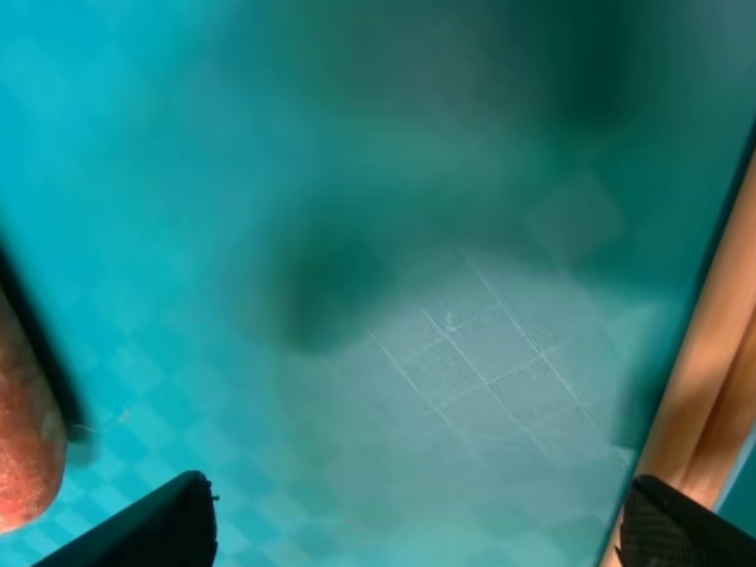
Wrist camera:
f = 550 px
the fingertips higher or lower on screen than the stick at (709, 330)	lower
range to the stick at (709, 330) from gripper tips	57 millimetres
